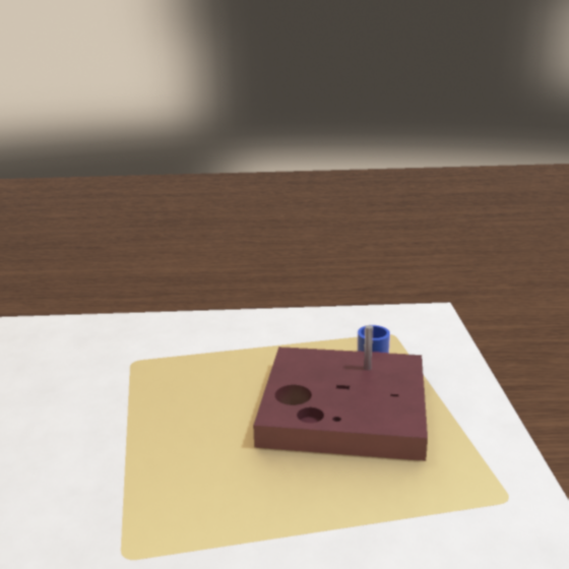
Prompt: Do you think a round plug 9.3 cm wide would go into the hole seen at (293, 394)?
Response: no

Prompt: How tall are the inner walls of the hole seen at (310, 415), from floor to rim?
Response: 1.5 cm

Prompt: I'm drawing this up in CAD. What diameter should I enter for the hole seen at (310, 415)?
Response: 3.4 cm

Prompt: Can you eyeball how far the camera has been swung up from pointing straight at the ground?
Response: 66 degrees

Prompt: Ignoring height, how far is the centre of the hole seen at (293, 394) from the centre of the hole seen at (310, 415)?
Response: 5.1 cm

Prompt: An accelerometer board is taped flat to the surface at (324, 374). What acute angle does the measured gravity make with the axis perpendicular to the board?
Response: 0 degrees

